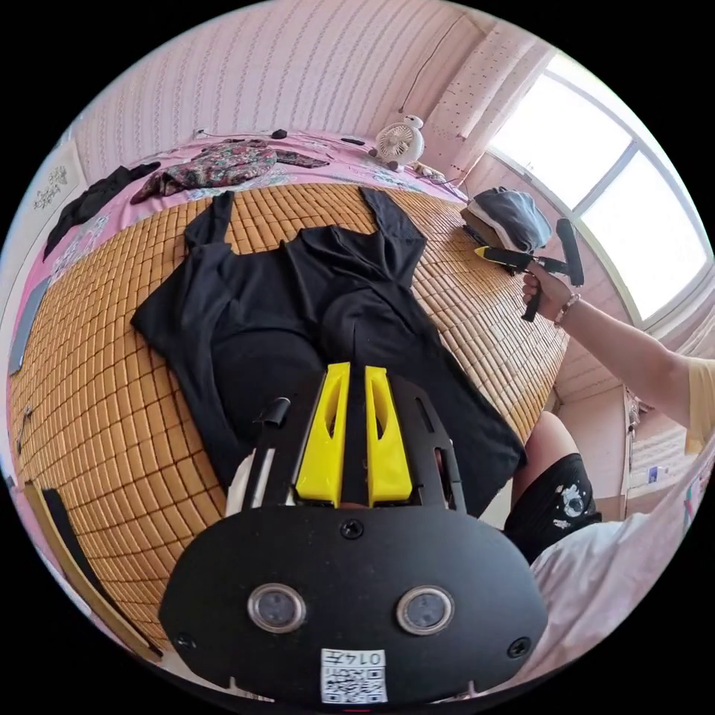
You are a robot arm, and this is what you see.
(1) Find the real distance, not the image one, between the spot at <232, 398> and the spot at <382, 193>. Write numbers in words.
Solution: Seventy-one centimetres.
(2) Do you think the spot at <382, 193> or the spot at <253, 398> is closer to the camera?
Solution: The spot at <253, 398>.
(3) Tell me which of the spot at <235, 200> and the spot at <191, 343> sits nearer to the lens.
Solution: The spot at <191, 343>.
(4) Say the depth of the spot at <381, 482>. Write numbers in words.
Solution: Six centimetres.
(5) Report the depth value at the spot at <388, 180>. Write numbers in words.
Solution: Sixty-four centimetres.
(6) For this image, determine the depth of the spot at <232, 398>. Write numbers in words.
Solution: Twenty-one centimetres.
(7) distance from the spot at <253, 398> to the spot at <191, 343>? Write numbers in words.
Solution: Eleven centimetres.
